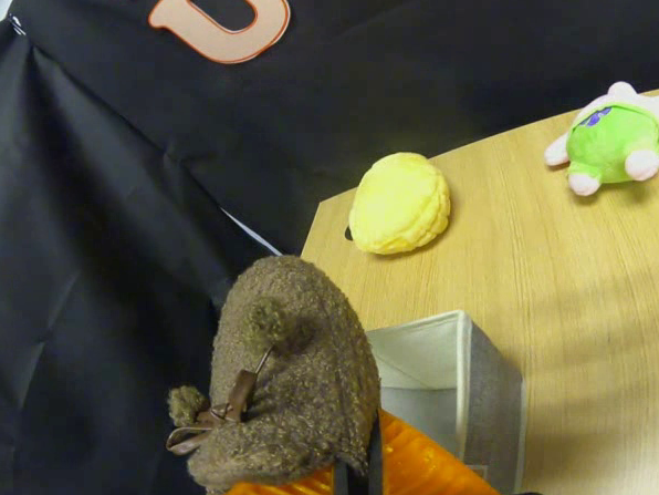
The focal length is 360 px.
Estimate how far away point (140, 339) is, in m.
0.760
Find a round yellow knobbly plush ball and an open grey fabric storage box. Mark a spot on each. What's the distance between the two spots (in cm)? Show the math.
Round yellow knobbly plush ball: at (399, 204), depth ≈ 49.8 cm
Open grey fabric storage box: at (466, 387), depth ≈ 19.2 cm
Gap in the image plane ≈ 17.6 cm
Depth gap = 49.8 - 19.2 = 30.6 cm
Distance = √(gap in the image plane² + depth gap²) = √(17.6² + 30.6²) = 35.3 cm
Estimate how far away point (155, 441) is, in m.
0.693
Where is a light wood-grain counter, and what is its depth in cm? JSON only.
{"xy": [637, 315], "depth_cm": 28.9}
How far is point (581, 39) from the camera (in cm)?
42.5
